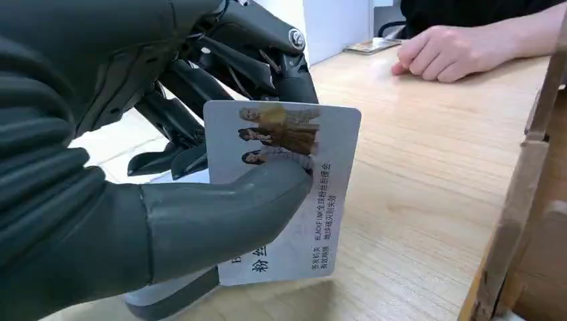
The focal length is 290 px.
**Question:** depth of pixel x=455, y=62
Use a full sentence.
**Answer:** Pixel x=455, y=62 sits 12.9 inches from the camera.

**Question:** how far away is pixel x=477, y=38 from the camera in this shot
Use a full sentence.
**Answer:** From the lens, pixel x=477, y=38 is about 12.9 inches away.

**Question:** In this image, is pixel x=481, y=39 over 5 inches away from the camera?
**Answer:** yep

**Question:** how far is it pixel x=533, y=37 to pixel x=405, y=54
Use a full sentence.
**Answer:** Pixel x=405, y=54 lies at a distance from pixel x=533, y=37 of about 5.8 inches.

**Question:** distance camera pixel x=405, y=54
Use a full sentence.
**Answer:** The depth of pixel x=405, y=54 is 14.0 inches.

**Question:** Please determine how far apart pixel x=430, y=47 and pixel x=477, y=38 are. Use a full sentence.
**Answer:** The distance from pixel x=430, y=47 to pixel x=477, y=38 is 2.0 inches.

**Question:** Next, the distance between pixel x=455, y=62 and pixel x=481, y=39. Use a full sentence.
**Answer:** Pixel x=455, y=62 and pixel x=481, y=39 are 1.6 inches apart.

**Question:** Say the depth of pixel x=430, y=47. Use a full sentence.
**Answer:** Judging by eye, pixel x=430, y=47 is 13.2 inches from the camera.

